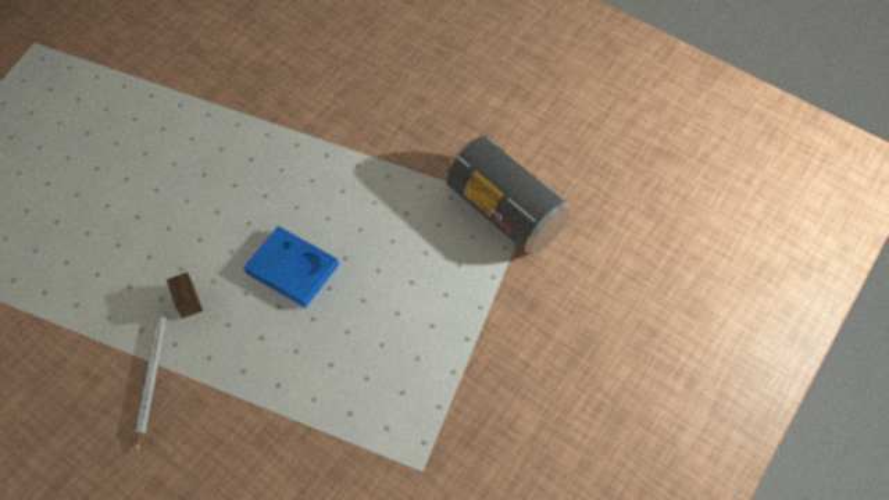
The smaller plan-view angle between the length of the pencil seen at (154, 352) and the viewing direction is 2 deg.
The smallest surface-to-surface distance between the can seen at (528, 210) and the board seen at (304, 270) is 13.9 centimeters.
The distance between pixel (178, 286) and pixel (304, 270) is 12.2 centimeters.
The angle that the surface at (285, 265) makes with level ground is 0 deg.
